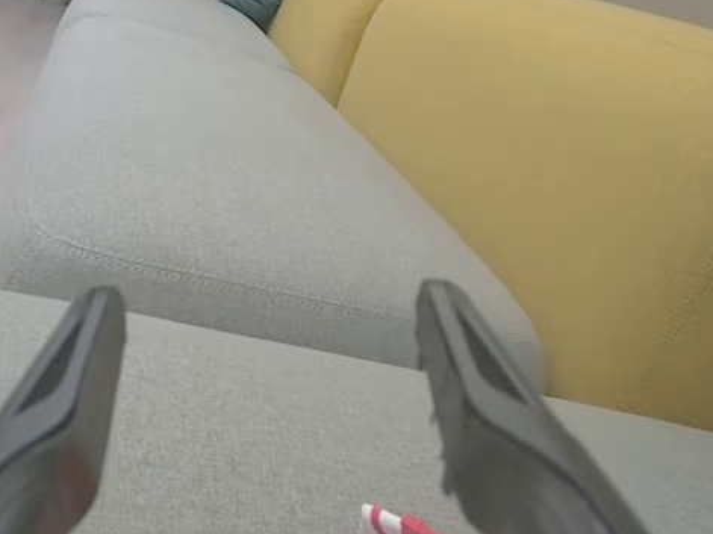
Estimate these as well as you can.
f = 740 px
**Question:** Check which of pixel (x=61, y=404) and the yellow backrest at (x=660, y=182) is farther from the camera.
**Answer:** the yellow backrest at (x=660, y=182)

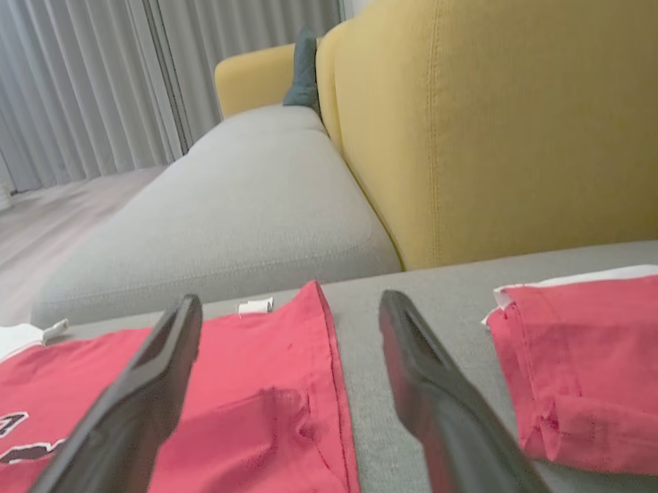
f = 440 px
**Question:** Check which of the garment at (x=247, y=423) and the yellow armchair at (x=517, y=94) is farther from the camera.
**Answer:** the yellow armchair

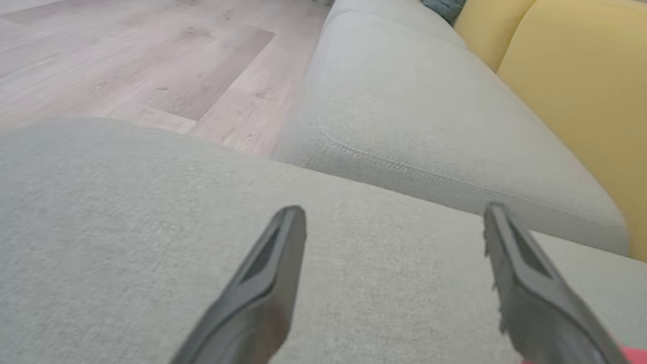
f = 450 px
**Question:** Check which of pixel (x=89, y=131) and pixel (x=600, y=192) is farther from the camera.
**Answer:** pixel (x=600, y=192)

